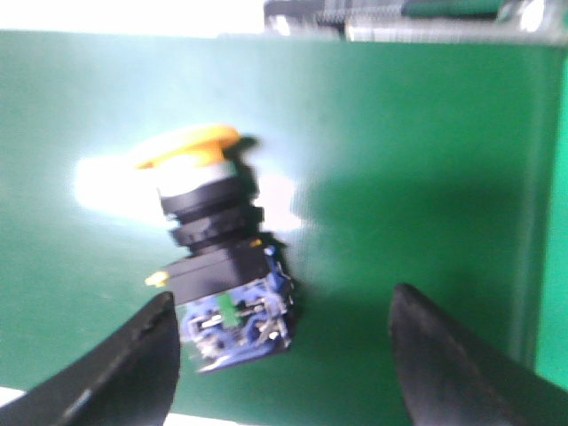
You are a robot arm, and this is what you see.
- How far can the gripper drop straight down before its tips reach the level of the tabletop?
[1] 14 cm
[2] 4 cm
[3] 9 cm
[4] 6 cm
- 4
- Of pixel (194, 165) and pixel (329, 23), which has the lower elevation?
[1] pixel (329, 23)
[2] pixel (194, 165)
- 1
